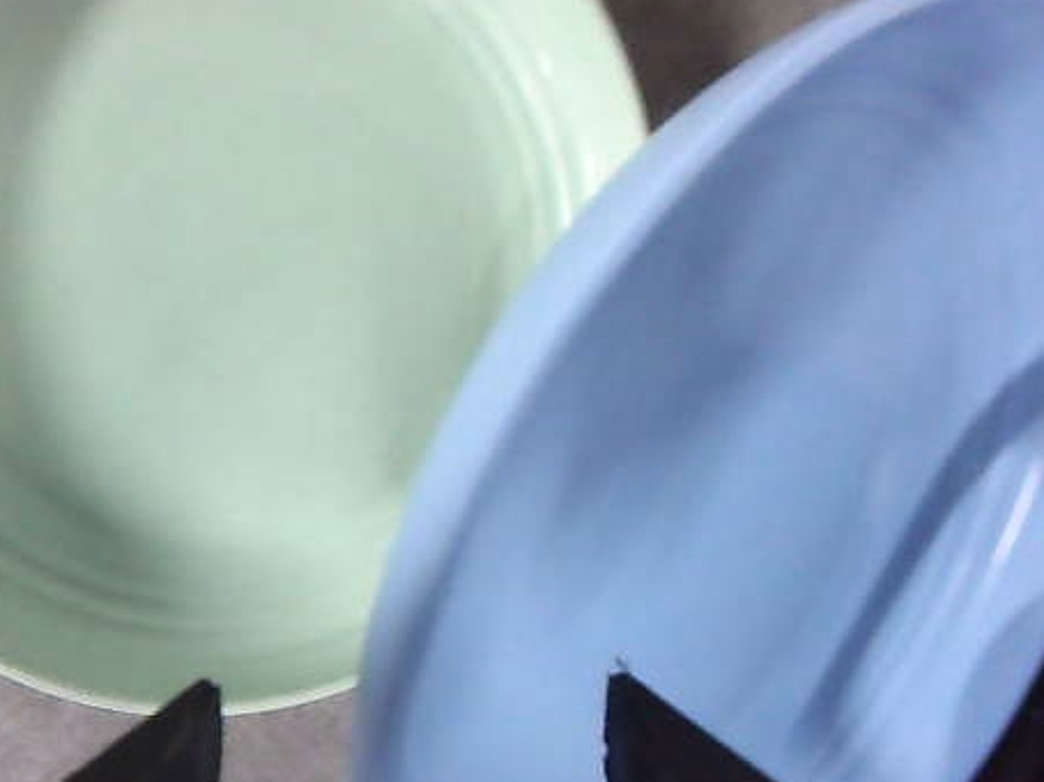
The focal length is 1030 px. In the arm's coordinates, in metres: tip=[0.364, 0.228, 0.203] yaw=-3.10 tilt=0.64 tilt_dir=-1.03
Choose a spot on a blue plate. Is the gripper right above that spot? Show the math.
Blue plate: at (780, 454)
Spot straight below the gripper: (415, 712)
Error right in the image ≈ 0.044 m
Error up in the image ≈ 0.044 m
Image right, in the arm's axes = (cos(yaw), sin(yaw)) = (cos(-3.10), sin(-3.10)) = (-0.999, -0.042)
Image up, in the arm's axes = (-sin(yaw), cos(yaw)) = (0.042, -0.999)
Move = error right × image right + error up × image up = 0.044 × (-0.999, -0.042) + 0.044 × (0.042, -0.999) = (-0.042, -0.046) m
Goal = tip + move = (0.364, 0.228) + (-0.042, -0.046) = (0.322, 0.182) m
Distance to move = √((-0.042)² + (-0.046)²) = 0.062 m
Lined up (within 0.02 m)? 0.062 ≥ 0.02, so no
